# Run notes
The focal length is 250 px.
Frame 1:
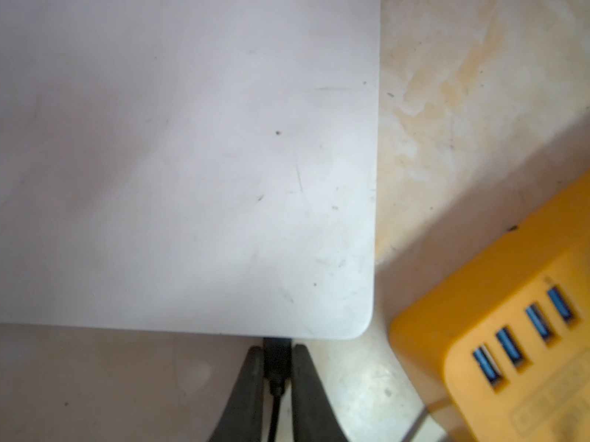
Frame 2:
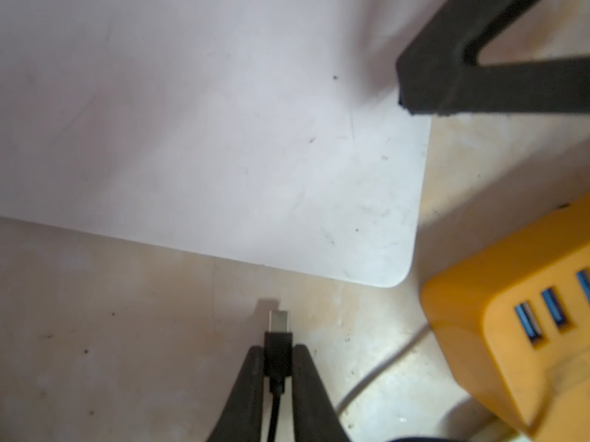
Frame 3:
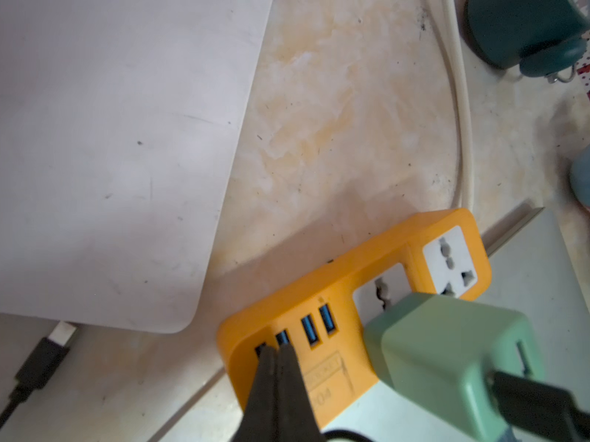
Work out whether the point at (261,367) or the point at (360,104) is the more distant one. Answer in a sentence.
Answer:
It's the point at (360,104).
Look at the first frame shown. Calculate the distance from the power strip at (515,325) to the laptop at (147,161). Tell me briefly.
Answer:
Roughly 13.1 centimetres.
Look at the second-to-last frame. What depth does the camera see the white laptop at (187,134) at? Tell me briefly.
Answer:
Close to 8.8 centimetres.
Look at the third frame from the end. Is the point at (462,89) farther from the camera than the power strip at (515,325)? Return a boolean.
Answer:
True
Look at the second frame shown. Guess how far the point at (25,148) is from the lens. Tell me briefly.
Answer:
About 8.2 centimetres from the camera.
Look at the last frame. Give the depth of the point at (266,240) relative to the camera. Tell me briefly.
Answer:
Somewhere near 13.4 centimetres.
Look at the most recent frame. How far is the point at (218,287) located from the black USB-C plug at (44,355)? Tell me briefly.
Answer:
Roughly 6.8 centimetres in a straight line.
